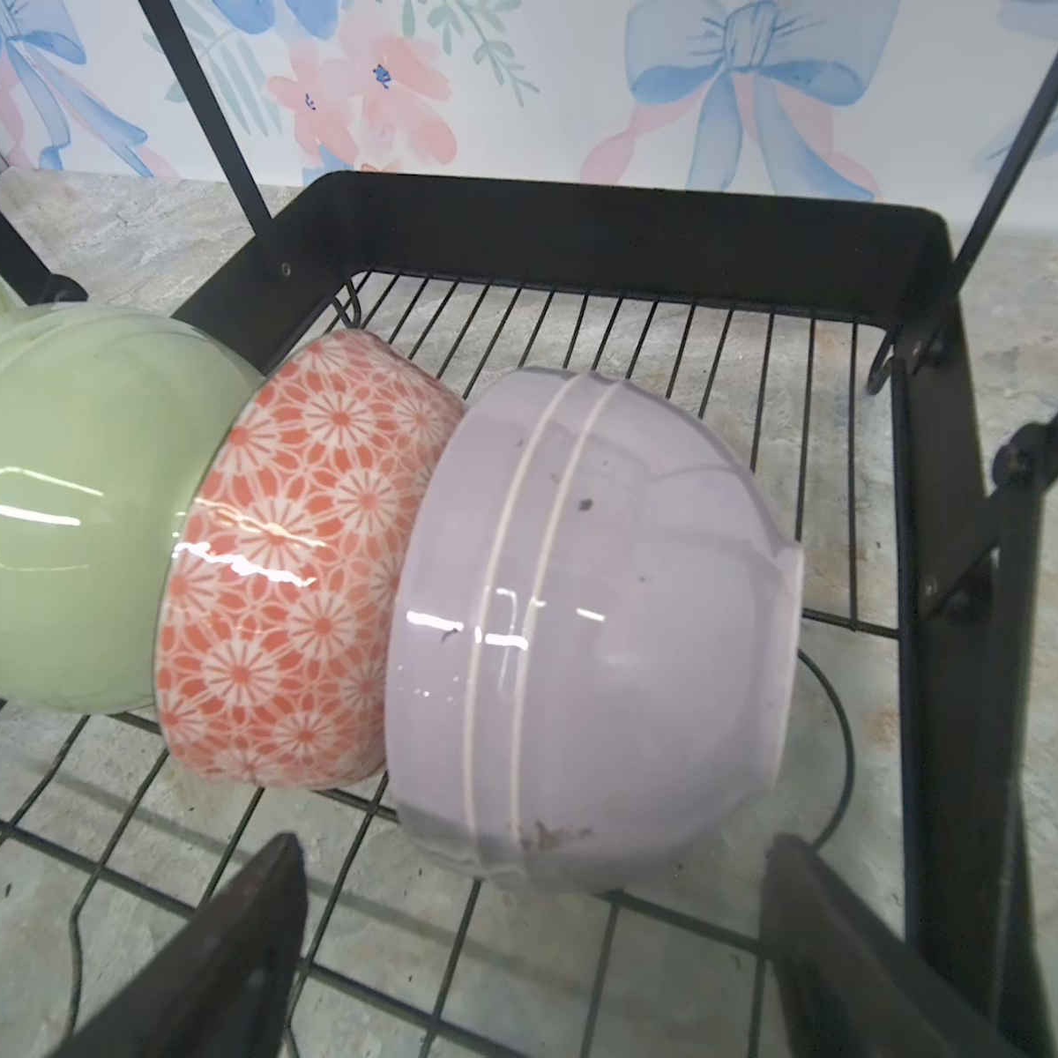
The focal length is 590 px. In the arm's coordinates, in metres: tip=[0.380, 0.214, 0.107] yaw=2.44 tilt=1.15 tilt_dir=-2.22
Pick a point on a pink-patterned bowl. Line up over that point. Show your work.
Pink-patterned bowl: pixel (300, 566)
Going straight down, the gripper lands at: (533, 880)
Gap right in the picture ≈ -0.042 m
Gap up in the picture ≈ 0.046 m
Picture right, in the arm's axes = (cos(yaw), sin(yaw)) = (cos(2.44), sin(2.44)) = (-0.764, 0.645)
Picture up, in the arm's axes = (-sin(yaw), cos(yaw)) = (-0.645, -0.764)
Move = gap right · picture right + gap up · picture up = -0.042 · (-0.764, 0.645) + 0.046 · (-0.645, -0.764) = (0.002, -0.062) m
New position = tip + move = (0.380, 0.214) + (0.002, -0.062) = (0.382, 0.152) m
Length of the move = √(0.002² + (-0.062)²) = 0.062 m
Lined up before moving (within 0.02 m)? 0.062 ≥ 0.02, so no
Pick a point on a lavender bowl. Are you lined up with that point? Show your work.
Lavender bowl: pixel (595, 623)
Going straight down, the gripper lands at: (533, 880)
Gap right in the picture ≈ 0.012 m
Gap up in the picture ≈ 0.029 m
Picture right, in the arm's axes = (cos(yaw), sin(yaw)) = (cos(2.44), sin(2.44)) = (-0.764, 0.645)
Picture up, in the arm's axes = (-sin(yaw), cos(yaw)) = (-0.645, -0.764)
Move = gap right · picture right + gap up · picture up = 0.012 · (-0.764, 0.645) + 0.029 · (-0.645, -0.764) = (-0.028, -0.014) m
New position = tip + move = (0.380, 0.214) + (-0.028, -0.014) = (0.352, 0.200) m
Length of the move = √((-0.028)² + (-0.014)²) = 0.031 m
Lined up (within 0.02 m)? 0.031 ≥ 0.02, so no
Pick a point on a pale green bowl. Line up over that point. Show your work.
Pale green bowl: pixel (35, 513)
Going straight down, the gripper lands at: (533, 880)
Gap right in the picture ≈ -0.109 m
Gap up in the picture ≈ 0.067 m
Picture right, in the arm's axes = (cos(yaw), sin(yaw)) = (cos(2.44), sin(2.44)) = (-0.764, 0.645)
Picture up, in the arm's axes = (-sin(yaw), cos(yaw)) = (-0.645, -0.764)
Move = gap right · picture right + gap up · picture up = -0.109 · (-0.764, 0.645) + 0.067 · (-0.645, -0.764) = (0.040, -0.121) m
New position = tip + move = (0.380, 0.214) + (0.040, -0.121) = (0.420, 0.093) m
Length of the move = √(0.040² + (-0.121)²) = 0.127 m
Lined up before moving (within 0.02 m)? 0.127 ≥ 0.02, so no
